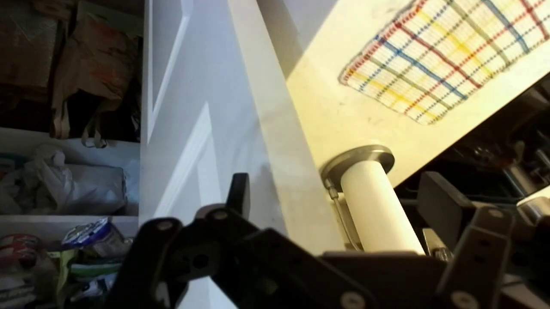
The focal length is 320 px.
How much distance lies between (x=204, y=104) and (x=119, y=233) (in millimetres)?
751

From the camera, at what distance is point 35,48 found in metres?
1.072

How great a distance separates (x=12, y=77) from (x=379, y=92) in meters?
1.131

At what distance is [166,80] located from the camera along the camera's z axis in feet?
1.728

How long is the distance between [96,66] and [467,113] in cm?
104.9

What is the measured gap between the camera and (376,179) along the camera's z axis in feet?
2.206

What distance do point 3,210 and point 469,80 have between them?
1.402 m

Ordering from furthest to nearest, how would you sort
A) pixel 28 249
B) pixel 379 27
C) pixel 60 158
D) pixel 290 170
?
1. pixel 60 158
2. pixel 28 249
3. pixel 379 27
4. pixel 290 170

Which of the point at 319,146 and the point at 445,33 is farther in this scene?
the point at 319,146

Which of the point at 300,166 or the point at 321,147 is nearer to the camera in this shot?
the point at 300,166

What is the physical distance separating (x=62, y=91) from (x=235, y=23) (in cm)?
91.2

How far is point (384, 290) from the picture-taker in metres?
0.083

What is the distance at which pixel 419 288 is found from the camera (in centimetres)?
8.4

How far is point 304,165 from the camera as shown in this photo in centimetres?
19.4

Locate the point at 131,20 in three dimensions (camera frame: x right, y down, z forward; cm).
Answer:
(-56.5, -52.3, 122.1)

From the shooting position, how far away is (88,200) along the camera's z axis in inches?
41.31

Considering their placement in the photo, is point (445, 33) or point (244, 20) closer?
point (244, 20)

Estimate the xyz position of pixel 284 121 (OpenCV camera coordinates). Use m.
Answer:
(0.005, -0.023, 0.216)

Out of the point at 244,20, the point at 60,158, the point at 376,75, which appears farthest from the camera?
the point at 60,158

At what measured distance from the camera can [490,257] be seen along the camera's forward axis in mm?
88

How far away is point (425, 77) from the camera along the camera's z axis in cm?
54.4

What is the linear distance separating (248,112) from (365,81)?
347 mm

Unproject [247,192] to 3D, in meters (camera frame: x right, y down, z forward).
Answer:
(-0.013, 0.017, 0.138)
